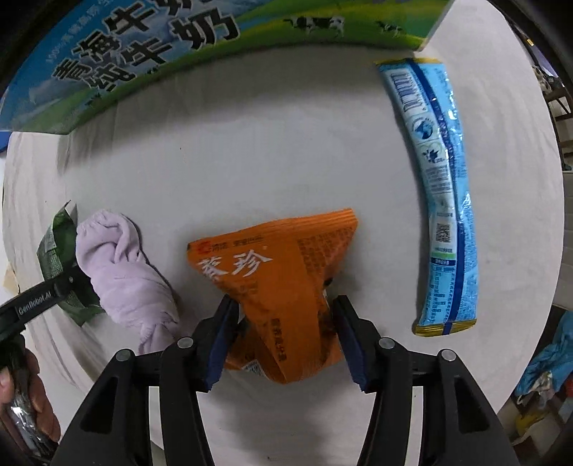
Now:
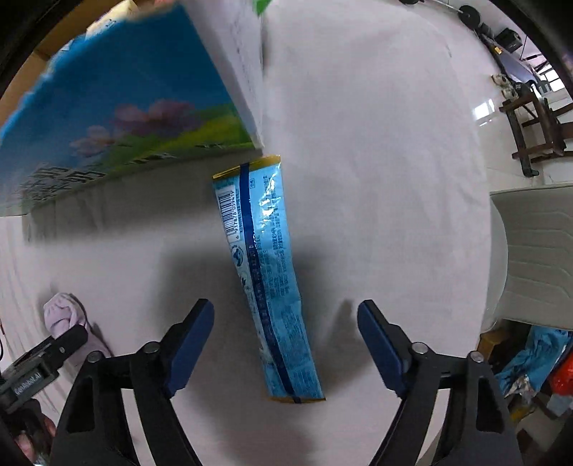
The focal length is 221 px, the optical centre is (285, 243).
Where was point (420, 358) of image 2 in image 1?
on the gripper
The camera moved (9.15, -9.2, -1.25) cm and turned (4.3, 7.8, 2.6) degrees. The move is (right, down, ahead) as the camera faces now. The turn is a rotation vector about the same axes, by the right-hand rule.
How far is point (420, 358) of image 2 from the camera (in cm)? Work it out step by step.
Same point in image 1: it moves with the camera, so can't triangulate
Estimated depth ≈ 6.2 cm
